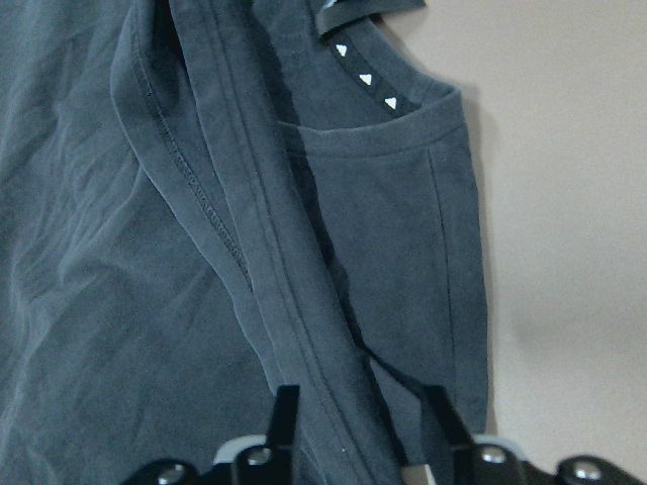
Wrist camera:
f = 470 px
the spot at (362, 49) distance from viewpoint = 24.0 cm
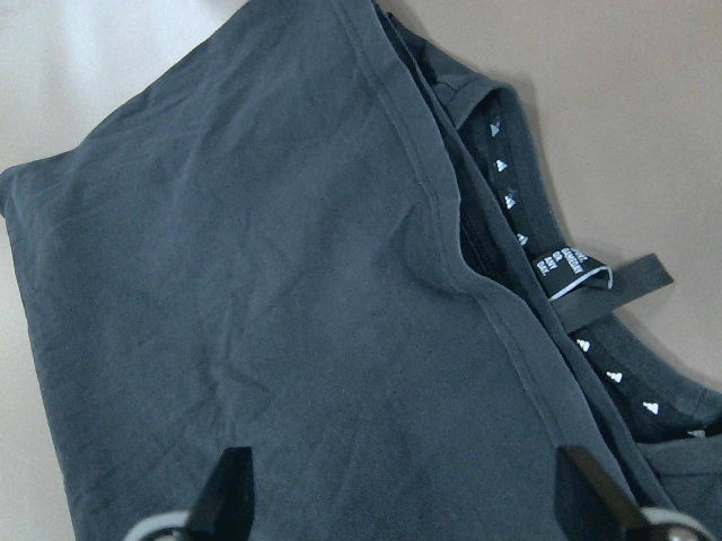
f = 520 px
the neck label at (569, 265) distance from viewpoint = 23.3 cm
